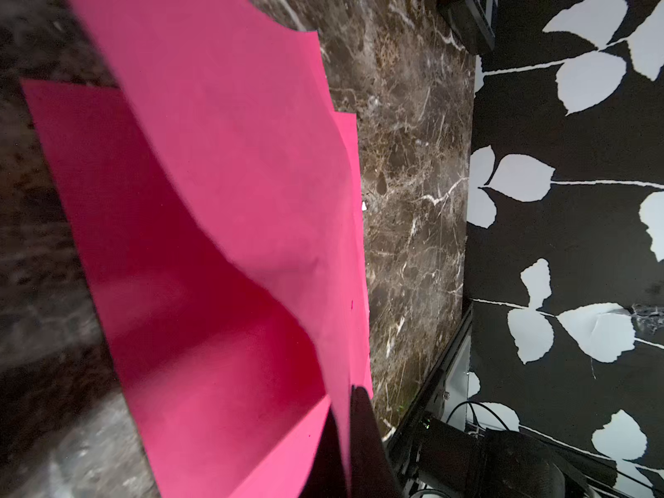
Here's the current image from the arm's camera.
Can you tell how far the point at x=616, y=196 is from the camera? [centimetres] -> It's 39.9 centimetres away.
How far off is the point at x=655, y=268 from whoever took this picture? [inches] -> About 15.3 inches from the camera.
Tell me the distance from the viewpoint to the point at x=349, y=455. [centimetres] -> I'd estimate 6.7 centimetres.
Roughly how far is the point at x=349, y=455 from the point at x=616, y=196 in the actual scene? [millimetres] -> It comes to 554 millimetres.
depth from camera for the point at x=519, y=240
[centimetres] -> I'd estimate 49.3 centimetres.
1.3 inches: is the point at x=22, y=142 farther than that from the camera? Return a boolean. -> true
